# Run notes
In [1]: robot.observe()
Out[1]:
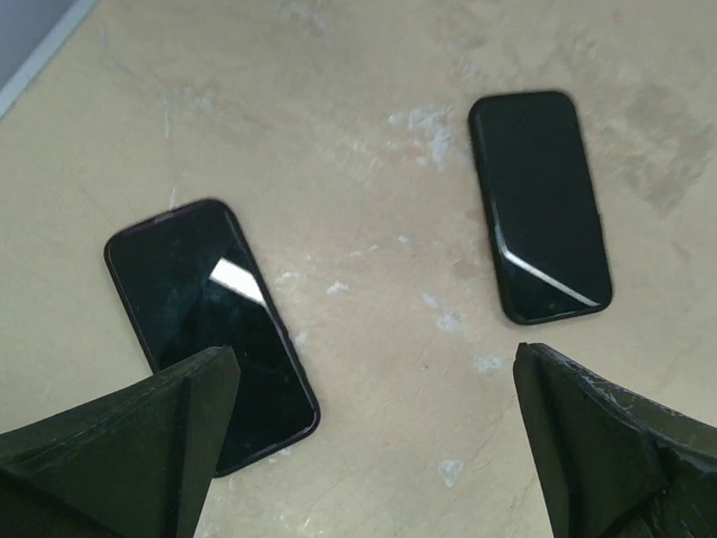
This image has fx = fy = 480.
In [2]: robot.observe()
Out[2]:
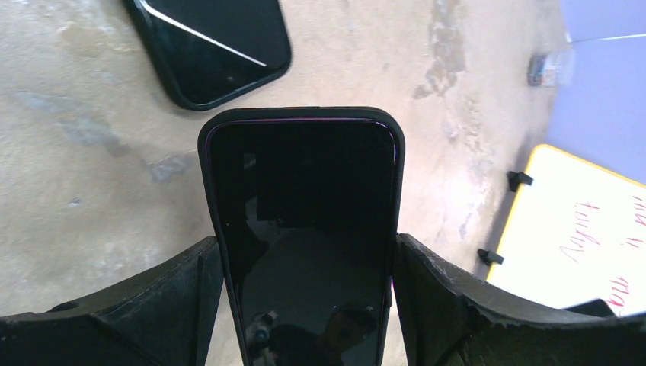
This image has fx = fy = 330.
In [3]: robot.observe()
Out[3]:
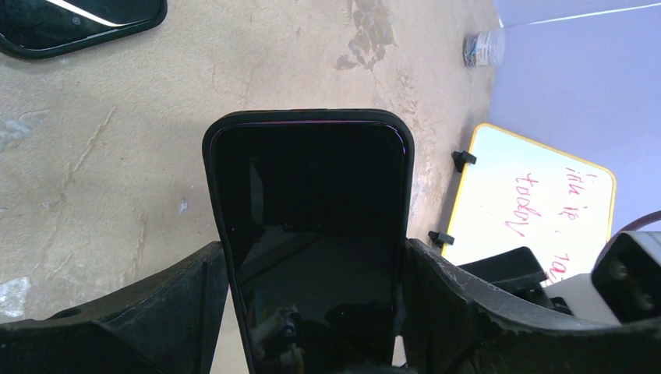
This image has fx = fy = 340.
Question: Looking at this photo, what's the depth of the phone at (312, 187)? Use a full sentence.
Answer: Measured from the camera, the phone at (312, 187) is 12.1 centimetres away.

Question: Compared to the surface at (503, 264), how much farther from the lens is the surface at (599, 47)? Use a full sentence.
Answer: Relative to the camera, the surface at (599, 47) is deeper than the surface at (503, 264) by 49.5 centimetres.

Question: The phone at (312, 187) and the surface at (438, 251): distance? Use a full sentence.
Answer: The actual distance between the phone at (312, 187) and the surface at (438, 251) is close to 49.7 centimetres.

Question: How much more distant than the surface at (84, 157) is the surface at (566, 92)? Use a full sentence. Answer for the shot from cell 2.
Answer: The depth gap between the surface at (84, 157) and the farther surface at (566, 92) is 61.5 centimetres.

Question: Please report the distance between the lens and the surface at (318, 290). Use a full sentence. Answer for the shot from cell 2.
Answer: The depth of the surface at (318, 290) is 14.4 centimetres.

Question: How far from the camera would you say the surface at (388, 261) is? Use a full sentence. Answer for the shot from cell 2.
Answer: The camera sees the surface at (388, 261) at a depth of 13.8 centimetres.

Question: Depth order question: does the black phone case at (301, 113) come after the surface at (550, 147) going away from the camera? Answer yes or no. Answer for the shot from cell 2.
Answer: no

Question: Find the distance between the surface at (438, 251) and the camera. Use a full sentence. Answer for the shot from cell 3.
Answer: The estimated depth of the surface at (438, 251) from the camera is 57.1 centimetres.

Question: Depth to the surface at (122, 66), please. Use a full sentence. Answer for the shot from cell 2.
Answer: The surface at (122, 66) sits 14.2 centimetres from the camera.

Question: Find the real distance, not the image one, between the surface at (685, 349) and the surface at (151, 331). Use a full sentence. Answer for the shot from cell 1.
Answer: The surface at (151, 331) lies at a distance from the surface at (685, 349) of about 34.2 centimetres.

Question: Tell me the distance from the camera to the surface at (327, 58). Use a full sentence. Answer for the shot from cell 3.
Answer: The estimated depth of the surface at (327, 58) from the camera is 28.9 centimetres.

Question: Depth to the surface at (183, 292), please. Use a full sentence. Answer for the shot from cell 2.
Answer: The estimated depth of the surface at (183, 292) from the camera is 9.7 centimetres.

